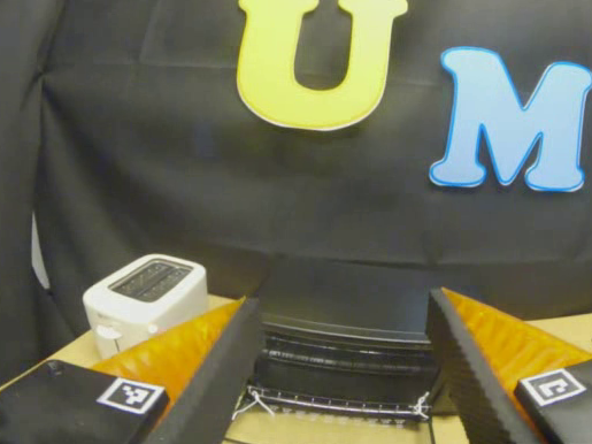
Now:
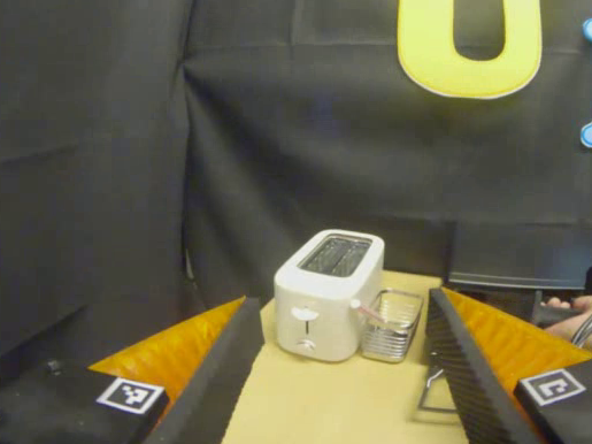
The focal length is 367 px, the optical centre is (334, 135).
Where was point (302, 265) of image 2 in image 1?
[115, 287]
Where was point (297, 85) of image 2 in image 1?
[139, 105]
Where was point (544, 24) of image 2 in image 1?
[394, 53]
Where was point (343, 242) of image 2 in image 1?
[165, 267]
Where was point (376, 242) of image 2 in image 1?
[197, 270]
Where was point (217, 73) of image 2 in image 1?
[70, 88]
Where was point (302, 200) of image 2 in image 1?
[142, 222]
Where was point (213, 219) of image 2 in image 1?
[63, 234]
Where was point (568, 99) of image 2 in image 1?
[419, 133]
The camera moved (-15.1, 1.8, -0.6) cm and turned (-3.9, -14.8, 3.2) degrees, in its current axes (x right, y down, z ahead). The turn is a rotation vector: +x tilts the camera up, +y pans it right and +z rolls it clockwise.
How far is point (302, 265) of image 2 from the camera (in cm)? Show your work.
Same point in image 1: (115, 287)
Lens distortion: too large to triangulate
Depth ≈ 53.5 cm
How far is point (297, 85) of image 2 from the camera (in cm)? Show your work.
Same point in image 1: (139, 105)
Lens distortion: too large to triangulate
Depth ≈ 81.4 cm
